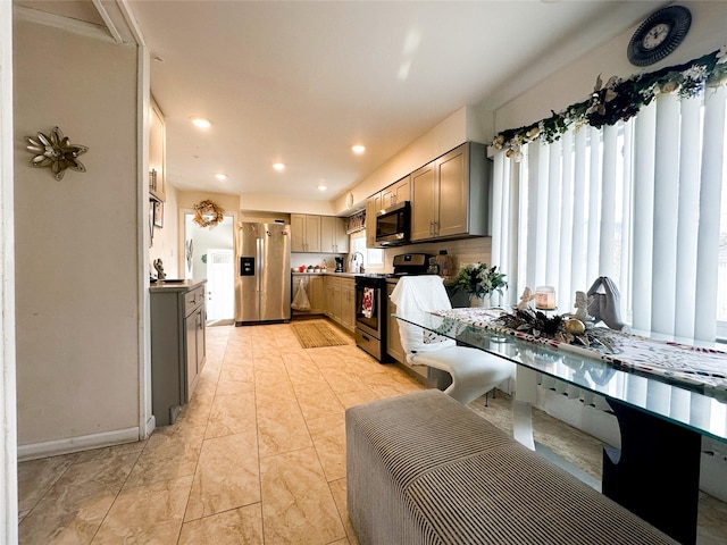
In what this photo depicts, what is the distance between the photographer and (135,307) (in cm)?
169

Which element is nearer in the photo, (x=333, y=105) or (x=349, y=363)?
(x=333, y=105)

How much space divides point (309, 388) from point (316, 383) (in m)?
0.12

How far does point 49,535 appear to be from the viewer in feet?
3.67

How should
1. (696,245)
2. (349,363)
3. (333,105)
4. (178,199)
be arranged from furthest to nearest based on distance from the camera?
(178,199), (349,363), (333,105), (696,245)

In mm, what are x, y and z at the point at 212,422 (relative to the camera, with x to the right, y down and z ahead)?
(-1037, 1037, 1923)

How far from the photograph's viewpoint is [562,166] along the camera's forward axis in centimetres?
193

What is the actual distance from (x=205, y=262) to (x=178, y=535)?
7.01 metres

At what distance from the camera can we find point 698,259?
134 centimetres

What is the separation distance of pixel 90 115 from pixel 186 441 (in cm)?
201

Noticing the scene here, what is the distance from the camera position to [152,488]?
1.35 m

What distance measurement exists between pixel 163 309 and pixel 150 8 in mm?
1703

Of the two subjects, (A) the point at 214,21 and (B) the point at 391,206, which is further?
(B) the point at 391,206

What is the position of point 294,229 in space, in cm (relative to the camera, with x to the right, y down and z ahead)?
(-140, -87, 570)

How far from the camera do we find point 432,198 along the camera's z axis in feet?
9.22

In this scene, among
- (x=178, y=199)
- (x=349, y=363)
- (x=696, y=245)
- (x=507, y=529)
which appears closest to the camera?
(x=507, y=529)

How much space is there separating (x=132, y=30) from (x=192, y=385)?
2271 mm

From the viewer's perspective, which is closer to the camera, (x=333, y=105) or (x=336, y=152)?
(x=333, y=105)

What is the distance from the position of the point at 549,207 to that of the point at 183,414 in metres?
3.03

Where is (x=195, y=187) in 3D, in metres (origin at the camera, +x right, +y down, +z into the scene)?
(-2.98, -1.51, 4.97)

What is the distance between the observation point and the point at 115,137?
5.41ft

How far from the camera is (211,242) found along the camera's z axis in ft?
23.9

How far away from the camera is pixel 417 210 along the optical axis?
304 centimetres
